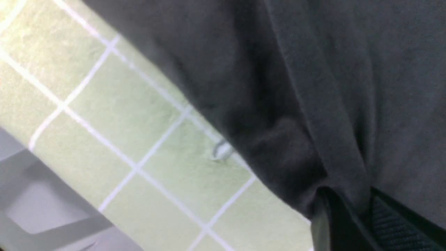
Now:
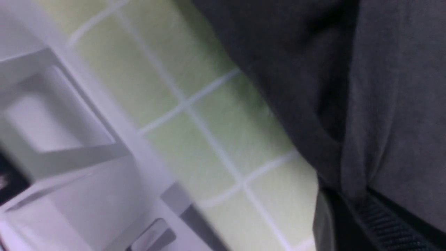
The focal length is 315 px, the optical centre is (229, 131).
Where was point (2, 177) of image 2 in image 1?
out of view
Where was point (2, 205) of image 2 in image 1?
out of view
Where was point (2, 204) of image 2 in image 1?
out of view
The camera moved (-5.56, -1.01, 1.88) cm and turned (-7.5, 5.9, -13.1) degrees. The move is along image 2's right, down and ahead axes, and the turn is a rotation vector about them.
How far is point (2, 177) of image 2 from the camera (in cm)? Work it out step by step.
Same point in image 1: out of view, so can't triangulate
Depth ≈ 17.6 cm
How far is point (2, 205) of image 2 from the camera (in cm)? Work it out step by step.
Same point in image 1: out of view, so can't triangulate
Depth ≈ 17.9 cm
